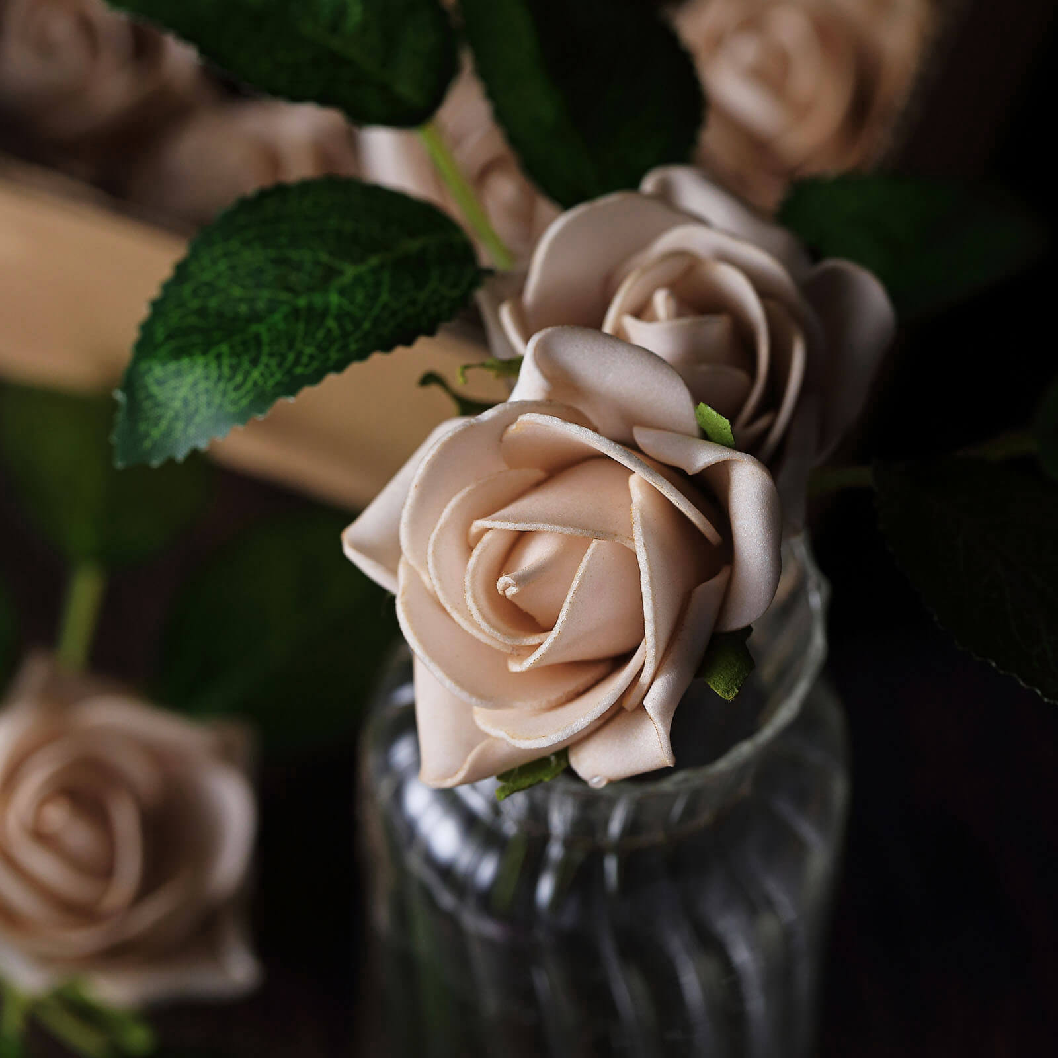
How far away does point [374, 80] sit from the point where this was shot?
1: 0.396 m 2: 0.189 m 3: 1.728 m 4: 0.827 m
1: 0.396 m
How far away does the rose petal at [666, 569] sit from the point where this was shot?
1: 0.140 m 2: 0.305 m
2: 0.305 m
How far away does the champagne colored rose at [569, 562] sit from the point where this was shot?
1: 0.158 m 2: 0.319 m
2: 0.319 m
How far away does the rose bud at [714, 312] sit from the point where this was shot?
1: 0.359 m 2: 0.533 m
1: 0.359 m
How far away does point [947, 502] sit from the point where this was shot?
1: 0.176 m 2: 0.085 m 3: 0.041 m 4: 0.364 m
4: 0.364 m
